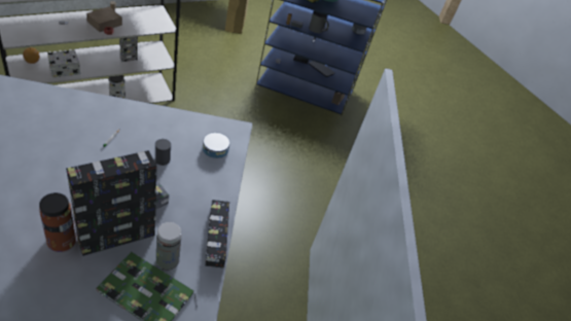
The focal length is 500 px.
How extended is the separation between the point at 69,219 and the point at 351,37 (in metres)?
1.953

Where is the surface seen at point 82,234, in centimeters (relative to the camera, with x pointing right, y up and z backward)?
(-48.4, -17.5, -114.3)

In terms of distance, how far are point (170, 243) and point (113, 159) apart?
234mm

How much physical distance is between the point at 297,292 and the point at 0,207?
117.5 cm

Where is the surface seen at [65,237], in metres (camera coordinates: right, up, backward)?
(-0.536, -0.186, -1.158)

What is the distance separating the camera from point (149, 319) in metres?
1.110

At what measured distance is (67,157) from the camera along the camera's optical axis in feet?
4.665

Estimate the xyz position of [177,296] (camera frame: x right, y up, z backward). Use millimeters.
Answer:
(-260, -327, -1167)

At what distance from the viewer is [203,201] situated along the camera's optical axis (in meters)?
1.413

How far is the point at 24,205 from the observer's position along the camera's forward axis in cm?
127.0

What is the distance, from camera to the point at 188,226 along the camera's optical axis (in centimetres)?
133.7

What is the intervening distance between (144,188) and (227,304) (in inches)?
35.55

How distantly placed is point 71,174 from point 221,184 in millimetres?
513

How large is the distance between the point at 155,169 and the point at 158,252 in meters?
0.213

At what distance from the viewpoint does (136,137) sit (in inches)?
60.76

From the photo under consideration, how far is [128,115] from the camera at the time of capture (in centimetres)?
160.8

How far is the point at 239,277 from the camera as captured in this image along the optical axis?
199.5cm

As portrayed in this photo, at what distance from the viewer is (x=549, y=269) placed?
2.386 m
